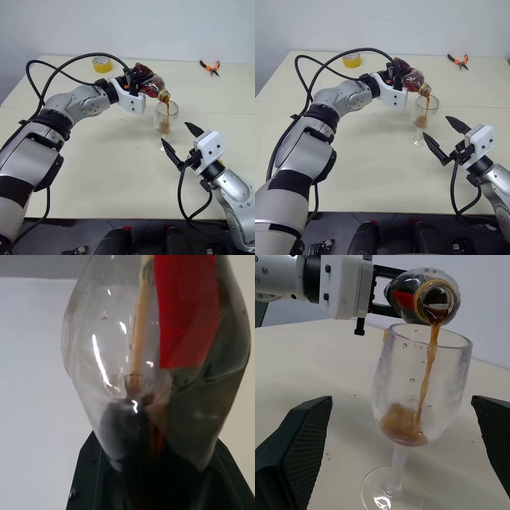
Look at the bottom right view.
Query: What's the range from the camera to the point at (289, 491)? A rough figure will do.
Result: Judging by eye, the point at (289, 491) is 6cm from the camera.
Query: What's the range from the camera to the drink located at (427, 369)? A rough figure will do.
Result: Judging by eye, the drink located at (427, 369) is 14cm from the camera.
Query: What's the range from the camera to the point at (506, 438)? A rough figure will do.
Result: Judging by eye, the point at (506, 438) is 8cm from the camera.
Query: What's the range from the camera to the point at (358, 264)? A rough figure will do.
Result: Judging by eye, the point at (358, 264) is 17cm from the camera.
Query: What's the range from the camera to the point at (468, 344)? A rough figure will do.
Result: Judging by eye, the point at (468, 344) is 15cm from the camera.
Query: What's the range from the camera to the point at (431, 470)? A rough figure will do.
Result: Judging by eye, the point at (431, 470) is 24cm from the camera.
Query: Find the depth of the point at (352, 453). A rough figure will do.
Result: The estimated depth of the point at (352, 453) from the camera is 25cm.
